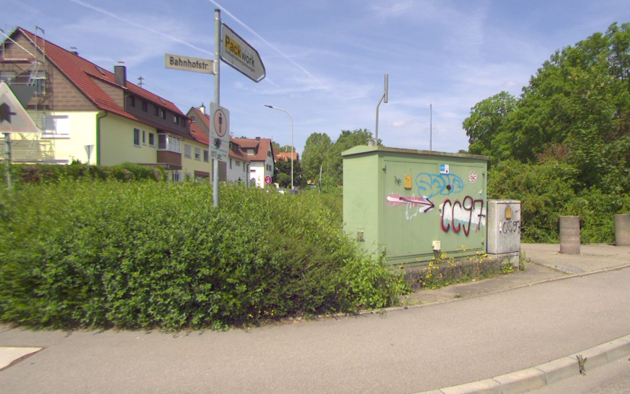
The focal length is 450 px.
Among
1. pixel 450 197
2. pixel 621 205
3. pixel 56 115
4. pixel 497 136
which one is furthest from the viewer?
pixel 497 136

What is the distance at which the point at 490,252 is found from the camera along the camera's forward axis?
8.55 metres

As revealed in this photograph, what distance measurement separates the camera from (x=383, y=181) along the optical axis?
6791mm

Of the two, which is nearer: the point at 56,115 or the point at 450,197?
the point at 450,197

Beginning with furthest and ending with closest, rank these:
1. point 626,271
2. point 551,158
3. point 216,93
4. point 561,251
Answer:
point 551,158
point 561,251
point 626,271
point 216,93

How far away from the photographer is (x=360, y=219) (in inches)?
281

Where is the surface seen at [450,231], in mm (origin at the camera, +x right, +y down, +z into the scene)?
(2326, 567, 7577)

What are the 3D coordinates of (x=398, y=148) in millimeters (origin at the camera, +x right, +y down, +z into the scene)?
(1295, -720, 6921)

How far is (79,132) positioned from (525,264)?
29214 mm

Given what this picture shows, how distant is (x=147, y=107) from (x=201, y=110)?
24012 mm

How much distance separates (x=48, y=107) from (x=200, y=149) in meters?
19.6

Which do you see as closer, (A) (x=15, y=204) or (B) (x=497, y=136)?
(A) (x=15, y=204)

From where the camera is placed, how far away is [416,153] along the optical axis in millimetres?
7156

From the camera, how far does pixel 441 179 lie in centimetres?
748

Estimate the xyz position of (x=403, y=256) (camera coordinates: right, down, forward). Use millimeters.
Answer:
(1396, 896, 7011)

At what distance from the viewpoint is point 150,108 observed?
3786 cm

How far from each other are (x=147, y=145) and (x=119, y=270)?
34.6 meters

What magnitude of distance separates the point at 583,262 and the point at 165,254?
8.40m

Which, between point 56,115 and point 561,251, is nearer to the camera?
point 561,251

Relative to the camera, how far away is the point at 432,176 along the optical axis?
735 centimetres

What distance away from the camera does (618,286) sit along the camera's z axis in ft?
22.2

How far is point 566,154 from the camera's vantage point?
17.4m

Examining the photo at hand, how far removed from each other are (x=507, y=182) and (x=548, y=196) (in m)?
2.29
